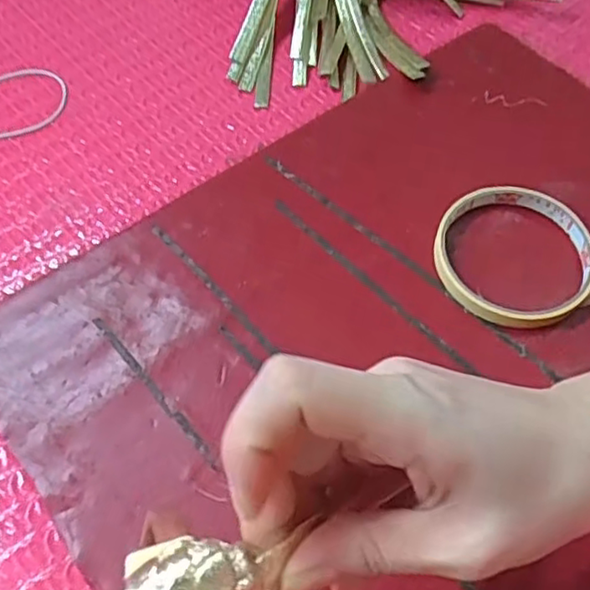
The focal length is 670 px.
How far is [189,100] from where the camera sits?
45.1 cm

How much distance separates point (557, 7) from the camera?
0.49 metres

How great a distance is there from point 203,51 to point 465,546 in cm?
40.2

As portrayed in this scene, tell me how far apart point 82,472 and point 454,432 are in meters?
0.19

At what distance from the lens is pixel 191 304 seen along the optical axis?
34.0cm

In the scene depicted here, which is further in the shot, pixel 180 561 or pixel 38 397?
pixel 38 397

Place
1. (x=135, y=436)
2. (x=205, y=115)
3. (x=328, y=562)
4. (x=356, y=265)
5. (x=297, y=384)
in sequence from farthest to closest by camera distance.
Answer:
(x=205, y=115) > (x=356, y=265) > (x=135, y=436) > (x=328, y=562) > (x=297, y=384)

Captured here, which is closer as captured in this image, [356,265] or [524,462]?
[524,462]

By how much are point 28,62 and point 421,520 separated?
1.415ft

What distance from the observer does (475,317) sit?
1.102 ft

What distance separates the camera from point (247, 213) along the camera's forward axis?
373mm

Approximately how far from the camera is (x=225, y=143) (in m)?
0.43

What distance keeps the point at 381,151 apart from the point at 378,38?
0.12m

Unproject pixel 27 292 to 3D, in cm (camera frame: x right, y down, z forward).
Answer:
(-13.6, -0.1, 34.4)

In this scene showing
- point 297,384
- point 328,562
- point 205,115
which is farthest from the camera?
point 205,115

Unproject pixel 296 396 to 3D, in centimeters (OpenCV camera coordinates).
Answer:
(0.0, 2.4, 15.9)

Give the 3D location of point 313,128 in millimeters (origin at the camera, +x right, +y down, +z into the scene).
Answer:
(12, -104, 418)

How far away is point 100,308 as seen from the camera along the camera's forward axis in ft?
1.11

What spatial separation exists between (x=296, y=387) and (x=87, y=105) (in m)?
0.35

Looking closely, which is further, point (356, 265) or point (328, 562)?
point (356, 265)

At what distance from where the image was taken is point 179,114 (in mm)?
445

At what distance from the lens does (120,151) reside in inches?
16.84

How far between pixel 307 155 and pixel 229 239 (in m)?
0.07
